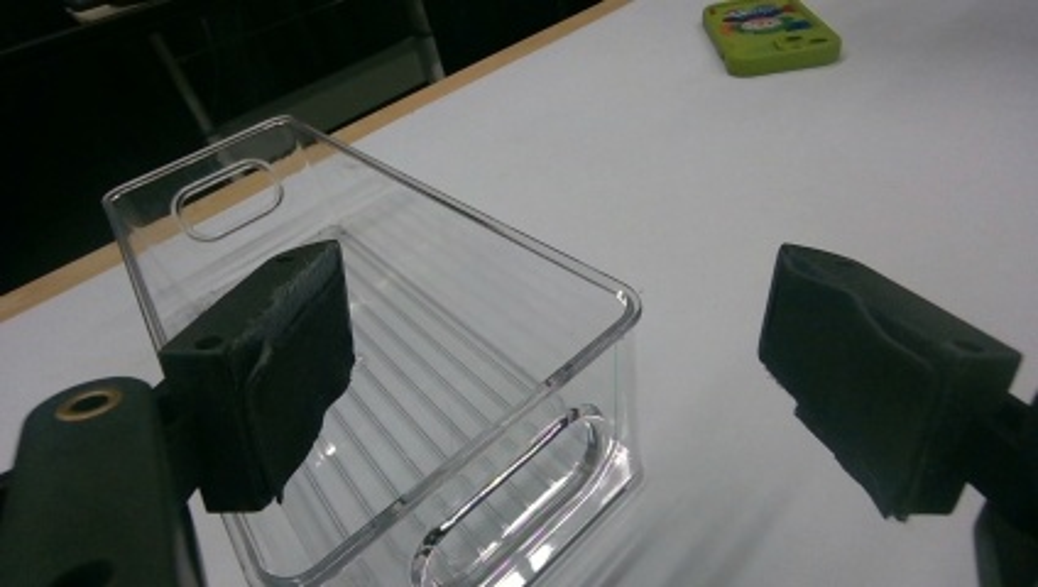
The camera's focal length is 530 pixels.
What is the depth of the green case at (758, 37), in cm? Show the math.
Actual size: about 9.0 cm
Opposite edges: (711, 37), (838, 37)
Apparent size = 838 - 711 = 127 px
Depth = focal length * actual size / apparent size = 530 * 9.0 / 127 = 37.6 cm
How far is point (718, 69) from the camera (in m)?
0.407
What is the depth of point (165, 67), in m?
1.331
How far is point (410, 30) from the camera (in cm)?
182.6
